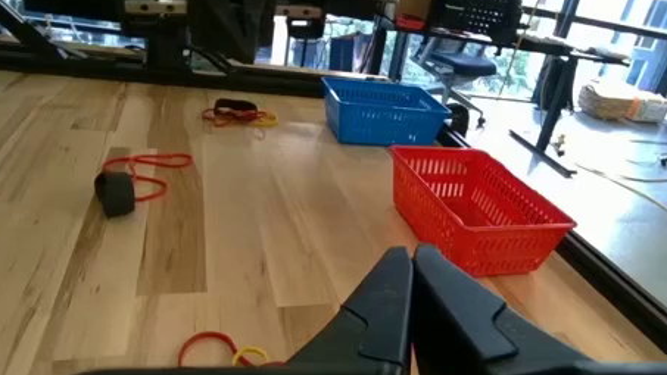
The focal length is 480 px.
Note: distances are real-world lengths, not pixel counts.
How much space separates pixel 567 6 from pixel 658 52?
1266mm

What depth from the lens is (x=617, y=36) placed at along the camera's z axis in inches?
167.44

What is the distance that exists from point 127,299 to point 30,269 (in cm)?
6.9

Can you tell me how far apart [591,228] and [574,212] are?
16.8 centimetres

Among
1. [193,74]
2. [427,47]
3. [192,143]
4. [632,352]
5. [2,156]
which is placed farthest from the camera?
[427,47]

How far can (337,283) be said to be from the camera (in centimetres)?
35.5

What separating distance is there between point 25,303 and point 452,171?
373mm

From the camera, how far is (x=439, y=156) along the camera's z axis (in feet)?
1.57

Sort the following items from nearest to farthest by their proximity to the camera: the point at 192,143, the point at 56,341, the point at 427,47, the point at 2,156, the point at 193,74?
the point at 56,341 < the point at 2,156 < the point at 192,143 < the point at 193,74 < the point at 427,47

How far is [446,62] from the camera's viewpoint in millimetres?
3356

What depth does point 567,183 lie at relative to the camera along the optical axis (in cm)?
286.5

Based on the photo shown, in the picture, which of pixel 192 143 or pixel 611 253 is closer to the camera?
pixel 192 143

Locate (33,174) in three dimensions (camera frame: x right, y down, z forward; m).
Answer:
(-0.257, -0.011, 0.428)

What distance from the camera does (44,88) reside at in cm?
60.9

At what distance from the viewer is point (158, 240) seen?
0.37 metres

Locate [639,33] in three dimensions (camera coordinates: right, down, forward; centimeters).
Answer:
(288.9, -146.0, 425.9)

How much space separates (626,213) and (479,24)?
1385 millimetres

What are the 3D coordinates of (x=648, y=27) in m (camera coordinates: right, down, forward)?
(2.975, -1.517, 4.254)

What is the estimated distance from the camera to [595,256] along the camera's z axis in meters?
0.41

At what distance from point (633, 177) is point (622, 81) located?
6.058ft

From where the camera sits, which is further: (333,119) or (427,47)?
(427,47)

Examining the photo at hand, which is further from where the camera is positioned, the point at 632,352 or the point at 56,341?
the point at 632,352

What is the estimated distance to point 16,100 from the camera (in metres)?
0.56
